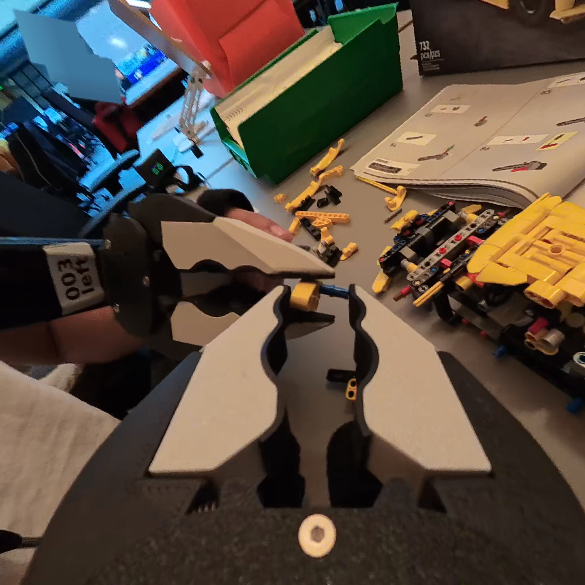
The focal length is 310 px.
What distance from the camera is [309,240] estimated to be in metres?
0.388

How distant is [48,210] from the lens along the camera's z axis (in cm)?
112.6

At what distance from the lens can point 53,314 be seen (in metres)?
0.188

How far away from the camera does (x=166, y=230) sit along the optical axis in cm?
18.0

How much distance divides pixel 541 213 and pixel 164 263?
8.65 inches

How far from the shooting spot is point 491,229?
0.756 ft

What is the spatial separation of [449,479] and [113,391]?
46.6 centimetres

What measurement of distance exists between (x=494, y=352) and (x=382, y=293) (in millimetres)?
109

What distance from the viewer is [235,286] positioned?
0.639ft

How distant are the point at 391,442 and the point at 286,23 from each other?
3.739 ft

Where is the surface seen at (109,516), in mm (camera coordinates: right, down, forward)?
(-32, 41, 56)

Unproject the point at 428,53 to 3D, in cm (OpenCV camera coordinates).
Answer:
(20.7, -35.3, 48.2)

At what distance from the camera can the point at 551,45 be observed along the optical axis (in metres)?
0.354

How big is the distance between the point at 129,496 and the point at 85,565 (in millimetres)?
11

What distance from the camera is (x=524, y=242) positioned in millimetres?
164

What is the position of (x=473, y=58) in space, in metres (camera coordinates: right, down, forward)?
(0.250, -0.315, 0.433)

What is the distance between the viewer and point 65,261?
0.195 metres
